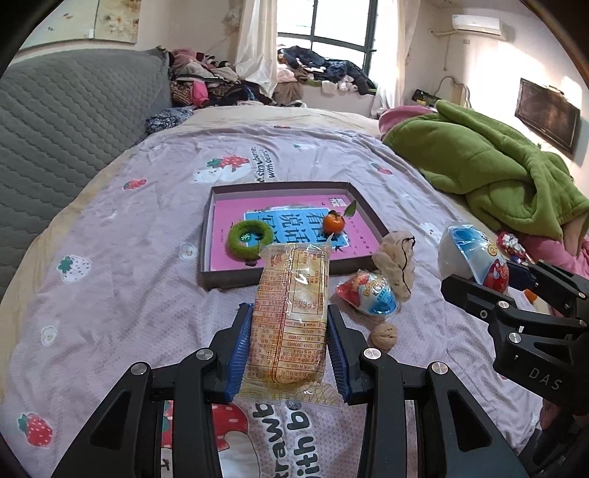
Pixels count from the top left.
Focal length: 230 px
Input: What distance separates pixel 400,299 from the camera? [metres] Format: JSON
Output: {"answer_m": 0.270}
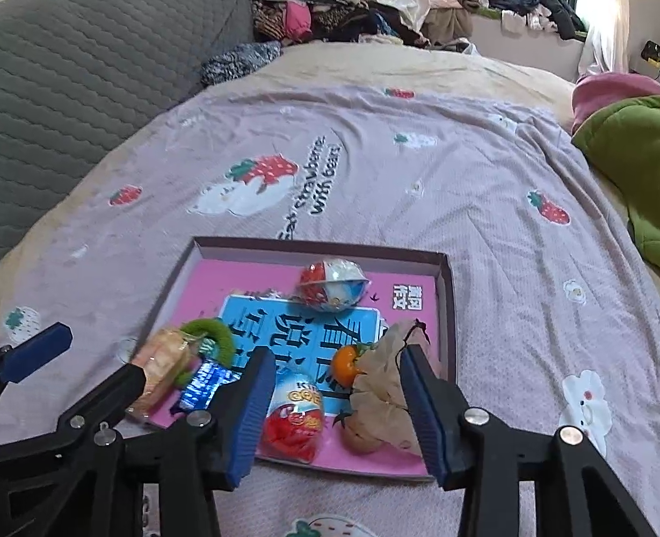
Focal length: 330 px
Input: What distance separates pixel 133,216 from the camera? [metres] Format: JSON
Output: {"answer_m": 0.465}
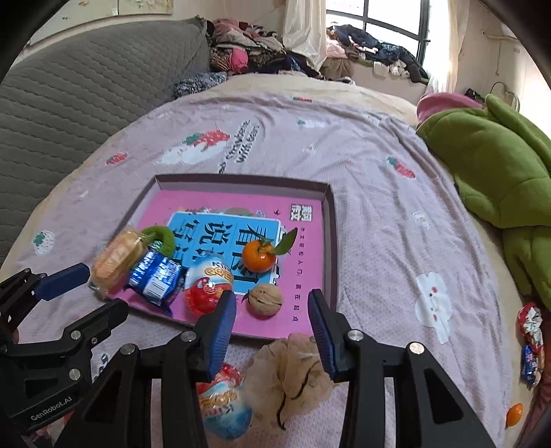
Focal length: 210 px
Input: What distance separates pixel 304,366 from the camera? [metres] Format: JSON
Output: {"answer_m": 0.125}
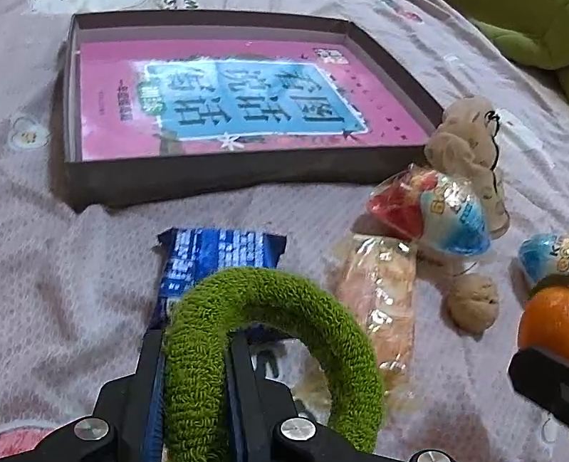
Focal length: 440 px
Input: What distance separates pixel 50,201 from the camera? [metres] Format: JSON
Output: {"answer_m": 0.225}
